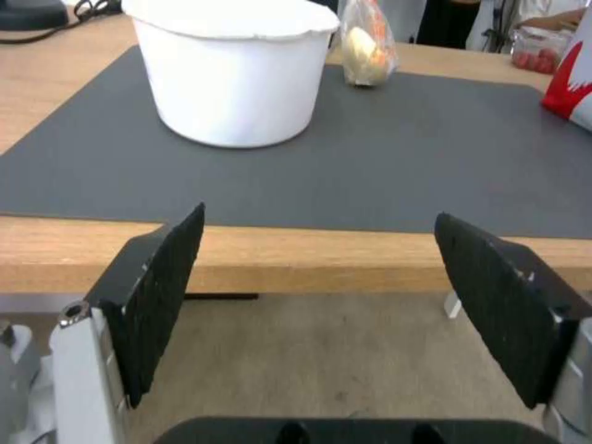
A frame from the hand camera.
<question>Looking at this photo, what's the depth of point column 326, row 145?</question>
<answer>34.5 cm</answer>
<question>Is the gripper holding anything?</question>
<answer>No, it's empty</answer>
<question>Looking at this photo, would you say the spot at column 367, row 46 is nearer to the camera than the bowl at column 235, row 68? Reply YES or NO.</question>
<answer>NO</answer>
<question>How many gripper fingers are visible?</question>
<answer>Two</answer>
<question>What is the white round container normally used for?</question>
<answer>Holding food or other items</answer>
